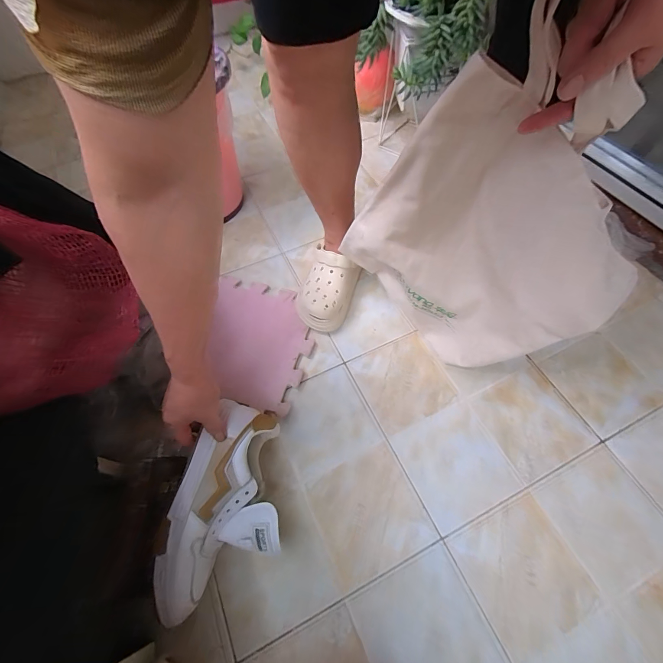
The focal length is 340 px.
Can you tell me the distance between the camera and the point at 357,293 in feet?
2.181

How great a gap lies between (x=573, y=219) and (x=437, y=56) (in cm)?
48.0

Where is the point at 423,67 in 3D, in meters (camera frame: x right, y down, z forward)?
(0.180, -0.516, 0.660)

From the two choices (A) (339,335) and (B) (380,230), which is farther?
(A) (339,335)

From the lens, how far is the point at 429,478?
19.41 inches

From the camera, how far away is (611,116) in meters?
0.279

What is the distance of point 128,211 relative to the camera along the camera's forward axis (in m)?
0.239

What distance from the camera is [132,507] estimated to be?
0.449 meters

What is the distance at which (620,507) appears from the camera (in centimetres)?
45.2

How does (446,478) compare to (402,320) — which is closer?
(446,478)

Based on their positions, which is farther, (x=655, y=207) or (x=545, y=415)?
(x=655, y=207)

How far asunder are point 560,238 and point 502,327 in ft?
0.428

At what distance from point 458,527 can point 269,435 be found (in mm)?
292

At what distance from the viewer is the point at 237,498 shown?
0.430 meters

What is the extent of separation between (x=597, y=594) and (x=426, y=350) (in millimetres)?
377

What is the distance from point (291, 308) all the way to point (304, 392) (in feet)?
0.557

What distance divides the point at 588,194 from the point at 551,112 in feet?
0.413

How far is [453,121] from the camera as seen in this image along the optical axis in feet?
1.157

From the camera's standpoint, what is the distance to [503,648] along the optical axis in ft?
1.306

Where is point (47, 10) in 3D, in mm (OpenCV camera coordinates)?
(-119, -135, 142)

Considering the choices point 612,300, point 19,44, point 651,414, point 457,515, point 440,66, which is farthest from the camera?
point 19,44

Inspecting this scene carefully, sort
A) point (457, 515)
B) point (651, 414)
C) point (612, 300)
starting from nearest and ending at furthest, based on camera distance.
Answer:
point (612, 300) → point (457, 515) → point (651, 414)

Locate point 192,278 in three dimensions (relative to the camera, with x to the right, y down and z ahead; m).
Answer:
(-0.119, -0.045, 0.289)
